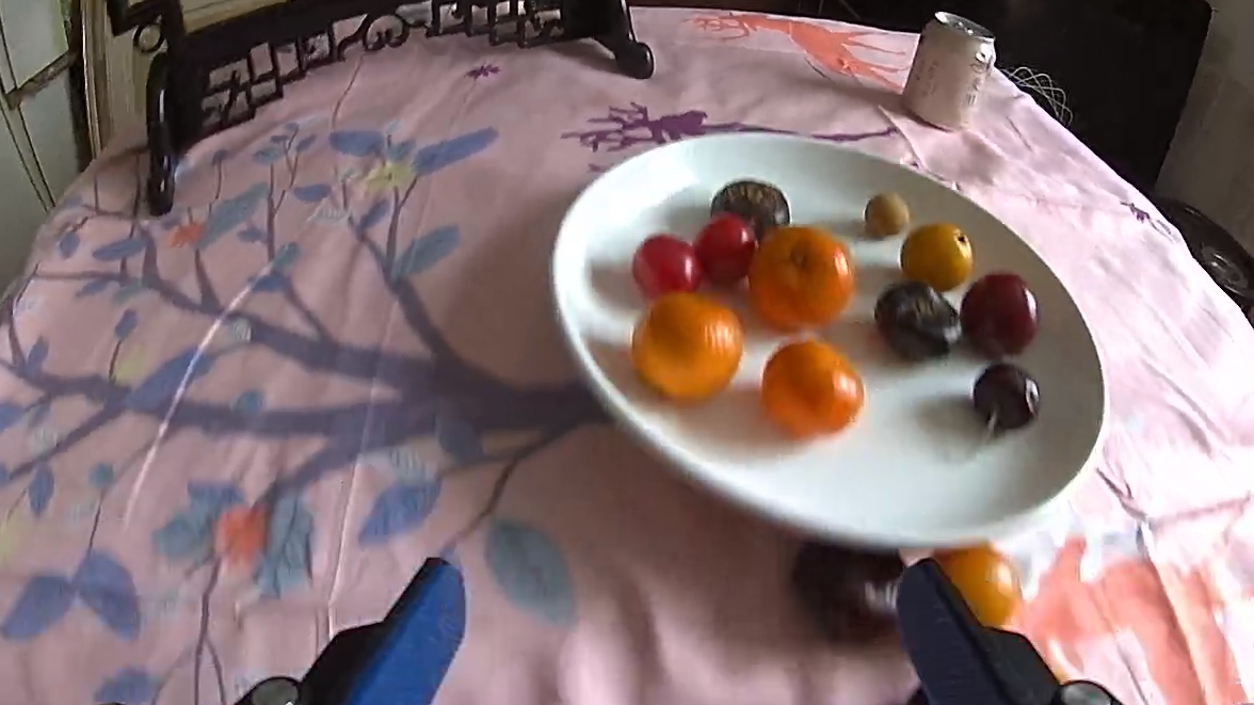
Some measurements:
3D dist the orange fruit at (687, 345) to the dark cherry at (918, 321) (centimeters) = 11.0
the drink can depth estimate (centimeters) = 43.3
the white plate at (912, 475)–the drink can at (953, 55) distance (centimeters) = 37.2
